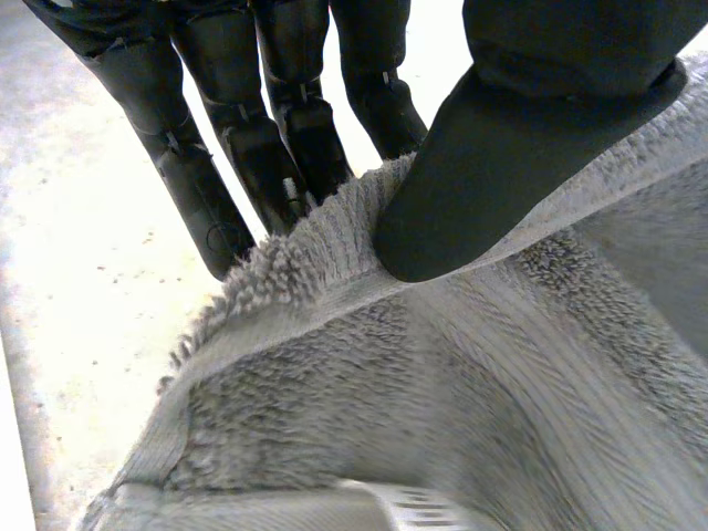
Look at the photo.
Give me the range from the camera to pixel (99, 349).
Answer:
Roughly 60.1 cm.
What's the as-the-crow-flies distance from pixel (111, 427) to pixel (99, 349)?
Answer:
About 11.5 cm.
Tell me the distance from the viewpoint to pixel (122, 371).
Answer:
About 58.5 cm.
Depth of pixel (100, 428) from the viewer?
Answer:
It's 54.7 cm away.
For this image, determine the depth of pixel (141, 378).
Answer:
57.9 cm or so.
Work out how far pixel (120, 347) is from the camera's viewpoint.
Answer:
Its depth is about 60.2 cm.
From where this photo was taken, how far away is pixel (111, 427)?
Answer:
Pixel (111, 427) sits about 54.8 cm away.
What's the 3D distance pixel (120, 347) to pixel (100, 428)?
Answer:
About 10.8 cm.
